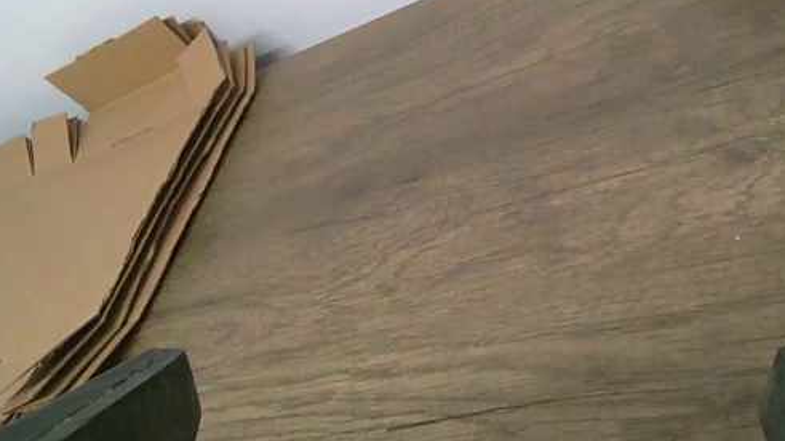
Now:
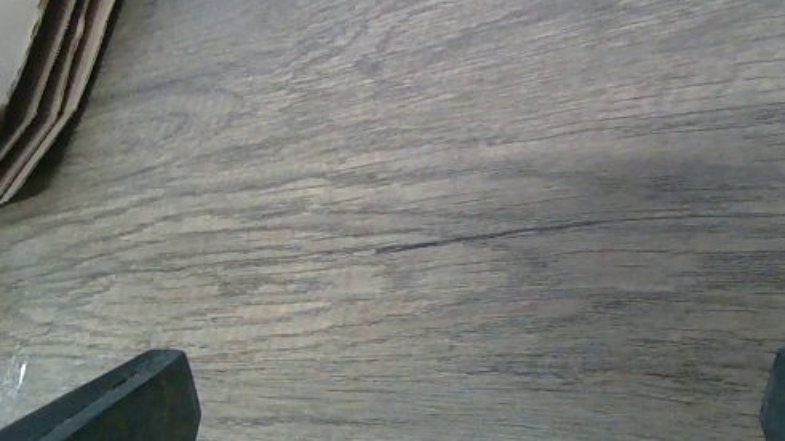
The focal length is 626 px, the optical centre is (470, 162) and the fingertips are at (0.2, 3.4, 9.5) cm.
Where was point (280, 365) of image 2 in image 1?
out of view
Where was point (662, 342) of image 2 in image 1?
out of view
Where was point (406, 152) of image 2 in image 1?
[413, 353]
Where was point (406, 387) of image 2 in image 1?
out of view
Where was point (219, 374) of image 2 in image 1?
out of view
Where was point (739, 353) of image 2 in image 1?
out of view
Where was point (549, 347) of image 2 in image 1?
out of view
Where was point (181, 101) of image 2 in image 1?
[231, 314]
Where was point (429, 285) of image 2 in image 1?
out of view
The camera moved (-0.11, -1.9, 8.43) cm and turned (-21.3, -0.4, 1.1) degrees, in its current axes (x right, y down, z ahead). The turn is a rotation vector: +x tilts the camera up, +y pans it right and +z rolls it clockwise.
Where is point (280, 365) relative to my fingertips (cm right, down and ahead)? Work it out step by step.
Match in image 1: out of view, so can't triangulate
Estimated depth ≈ 20.7 cm
Right of the camera = (x - centre x) * depth / focal length = (280 - 470) * 20.7 / 626 = -6.3 cm
Down from the camera = (y - centre y) * depth / focal length = (365 - 162) * 20.7 / 626 = 6.7 cm
Offset = (right, down, depth) - fingertips = (-6.3, 6.7, 20.7) - (0.2, 3.4, 9.5) = (-6.5, 3.3, 11.2) cm
Is that point where the fingertips would close? no
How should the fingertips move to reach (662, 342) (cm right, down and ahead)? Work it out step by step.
Match in image 1: out of view, so can't triangulate
Estimated depth ≈ 15.4 cm
Right of the camera = (x - centre x) * depth / focal length = (662 - 470) * 15.4 / 626 = 4.7 cm
Down from the camera = (y - centre y) * depth / focal length = (342 - 162) * 15.4 / 626 = 4.4 cm
Offset = (right, down, depth) - fingertips = (4.7, 4.4, 15.4) - (0.2, 3.4, 9.5) = (4.5, 1.0, 5.9) cm
Is that point where the fingertips would close? no
